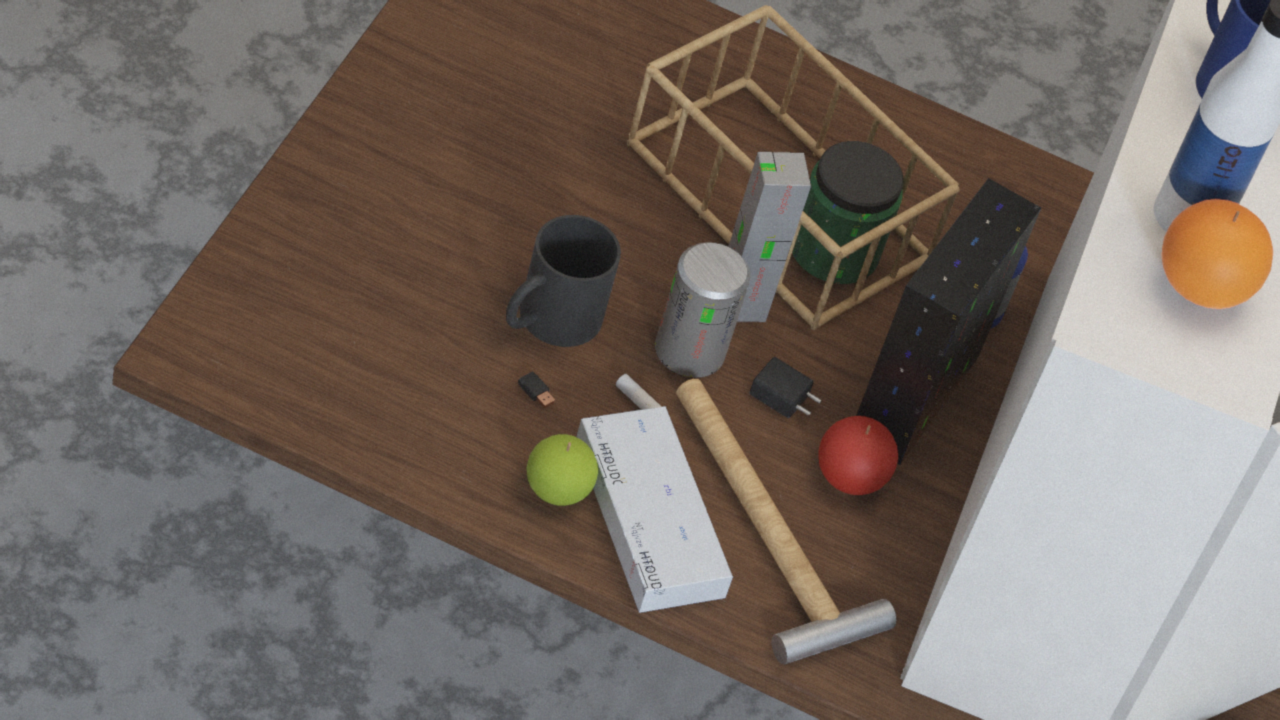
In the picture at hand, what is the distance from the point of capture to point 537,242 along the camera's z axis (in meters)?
2.838

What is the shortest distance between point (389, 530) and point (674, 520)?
0.800m

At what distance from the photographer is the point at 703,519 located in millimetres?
2755

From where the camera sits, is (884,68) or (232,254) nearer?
(232,254)

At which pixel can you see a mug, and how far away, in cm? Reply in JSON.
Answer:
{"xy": [567, 281], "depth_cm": 282.1}

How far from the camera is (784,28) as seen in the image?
3.047m

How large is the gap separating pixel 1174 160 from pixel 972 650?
475 mm

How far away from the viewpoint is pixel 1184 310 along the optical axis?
7.906 ft

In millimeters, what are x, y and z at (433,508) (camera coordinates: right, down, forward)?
(-180, 130, 2752)

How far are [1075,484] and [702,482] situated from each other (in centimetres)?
45.8

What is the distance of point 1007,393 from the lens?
2.901 meters

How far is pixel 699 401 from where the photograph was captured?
284.8cm

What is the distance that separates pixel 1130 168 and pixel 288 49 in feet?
5.429

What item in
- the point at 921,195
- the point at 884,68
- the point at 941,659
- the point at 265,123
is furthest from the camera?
the point at 884,68

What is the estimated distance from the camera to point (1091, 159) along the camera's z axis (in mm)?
4045

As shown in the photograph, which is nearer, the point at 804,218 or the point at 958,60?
the point at 804,218

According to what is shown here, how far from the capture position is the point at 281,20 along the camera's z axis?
3940 millimetres

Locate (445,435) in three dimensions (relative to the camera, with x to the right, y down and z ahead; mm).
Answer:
(-173, 67, 2804)

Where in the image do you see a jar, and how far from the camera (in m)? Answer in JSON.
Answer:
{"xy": [849, 207], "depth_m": 2.916}
